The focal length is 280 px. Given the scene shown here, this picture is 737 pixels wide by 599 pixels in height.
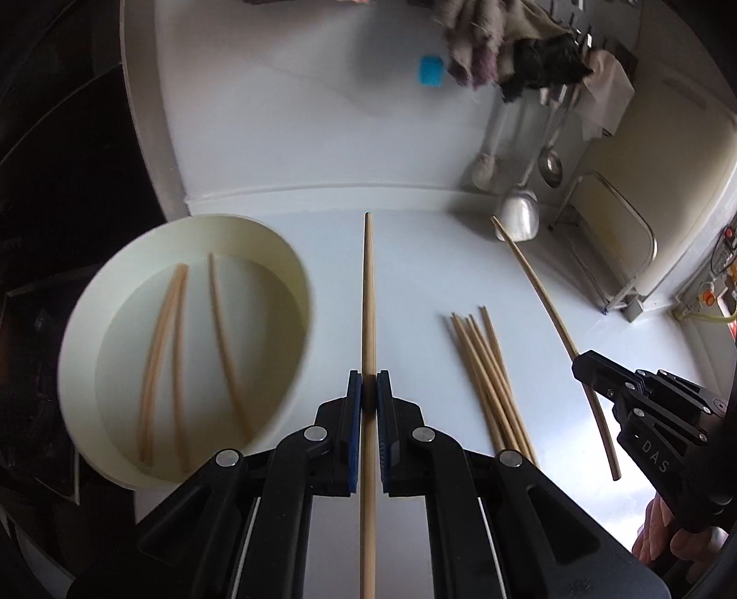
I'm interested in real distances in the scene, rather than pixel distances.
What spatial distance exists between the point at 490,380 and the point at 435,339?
76 millimetres

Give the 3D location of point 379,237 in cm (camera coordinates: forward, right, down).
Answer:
(39.6, 1.6, -10.1)

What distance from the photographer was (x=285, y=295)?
290mm

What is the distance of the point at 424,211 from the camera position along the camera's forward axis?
45.0cm

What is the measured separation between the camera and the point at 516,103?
0.30 metres

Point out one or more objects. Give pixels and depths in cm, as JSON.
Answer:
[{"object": "white round basin", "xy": [295, 262], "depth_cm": 25.3}]

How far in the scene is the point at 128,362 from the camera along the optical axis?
219 mm

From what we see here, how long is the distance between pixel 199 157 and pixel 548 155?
0.52 m

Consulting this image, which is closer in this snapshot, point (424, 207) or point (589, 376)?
point (589, 376)

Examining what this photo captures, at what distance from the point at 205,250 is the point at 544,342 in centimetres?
44.6

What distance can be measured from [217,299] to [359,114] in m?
0.30

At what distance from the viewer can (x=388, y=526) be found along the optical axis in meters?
0.19

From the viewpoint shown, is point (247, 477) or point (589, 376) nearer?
point (247, 477)

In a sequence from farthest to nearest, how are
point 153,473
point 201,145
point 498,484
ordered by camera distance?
1. point 201,145
2. point 153,473
3. point 498,484

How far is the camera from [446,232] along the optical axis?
0.42 metres

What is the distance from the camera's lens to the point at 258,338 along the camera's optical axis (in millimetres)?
257

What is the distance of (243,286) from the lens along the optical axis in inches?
11.46

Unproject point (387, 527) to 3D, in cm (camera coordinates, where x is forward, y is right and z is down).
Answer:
(18.7, 1.6, 18.5)
